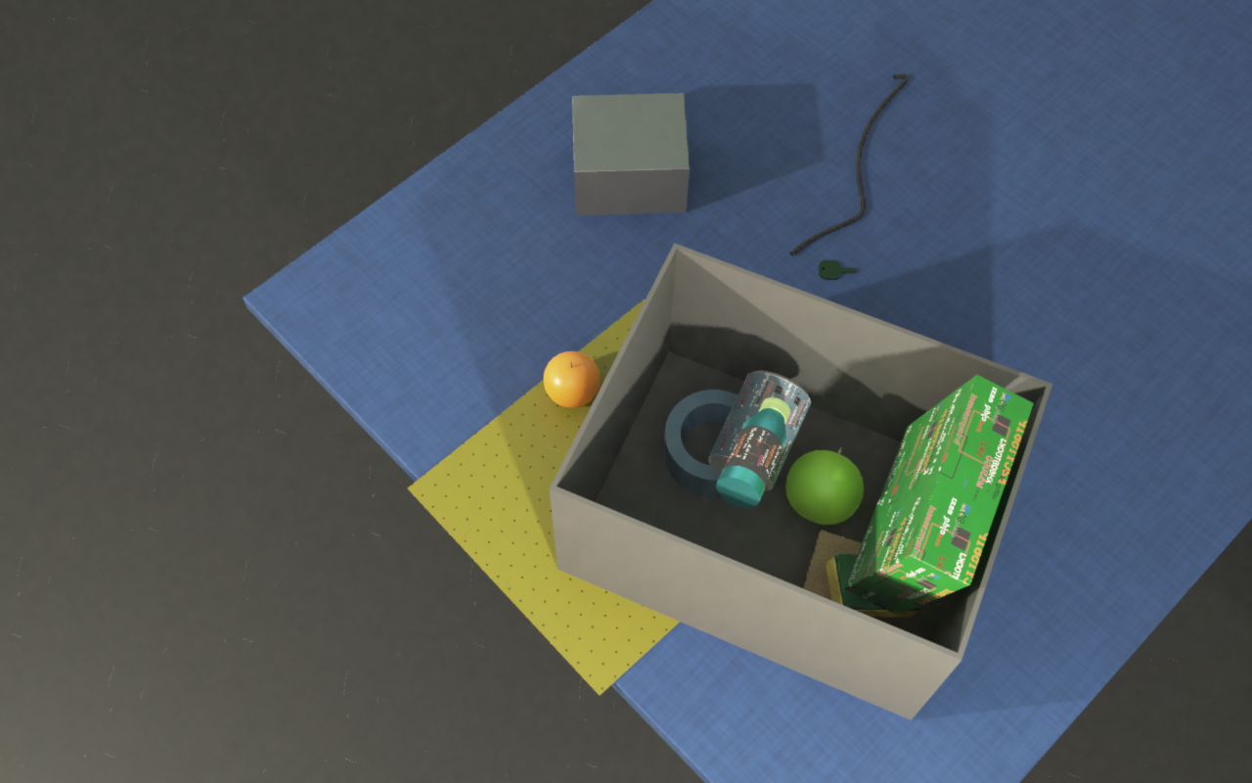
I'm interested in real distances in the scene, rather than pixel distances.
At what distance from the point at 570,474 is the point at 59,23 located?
1961 millimetres

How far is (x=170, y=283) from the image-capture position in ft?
7.856

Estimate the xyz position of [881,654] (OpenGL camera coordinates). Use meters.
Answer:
(0.238, -0.244, -1.230)

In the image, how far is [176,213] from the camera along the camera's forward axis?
2.464 meters

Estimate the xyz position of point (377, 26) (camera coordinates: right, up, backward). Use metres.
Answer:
(-0.505, 0.739, -2.679)

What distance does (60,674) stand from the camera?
206.3cm

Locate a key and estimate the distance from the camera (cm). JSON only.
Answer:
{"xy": [832, 270], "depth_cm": 160.3}

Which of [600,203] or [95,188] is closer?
[600,203]

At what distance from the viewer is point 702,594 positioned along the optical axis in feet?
4.260

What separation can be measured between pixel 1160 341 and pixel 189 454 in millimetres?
1538

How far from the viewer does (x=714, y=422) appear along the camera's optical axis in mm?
1505

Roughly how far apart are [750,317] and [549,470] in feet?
0.933

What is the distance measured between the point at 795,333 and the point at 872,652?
349 mm

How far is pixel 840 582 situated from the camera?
4.350 ft

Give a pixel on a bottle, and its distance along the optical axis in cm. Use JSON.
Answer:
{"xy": [754, 455], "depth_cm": 128.9}

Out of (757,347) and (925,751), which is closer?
(925,751)

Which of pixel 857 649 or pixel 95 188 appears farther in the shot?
pixel 95 188

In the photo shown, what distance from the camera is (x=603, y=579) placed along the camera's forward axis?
1390 millimetres

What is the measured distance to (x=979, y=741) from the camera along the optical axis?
134.7 centimetres
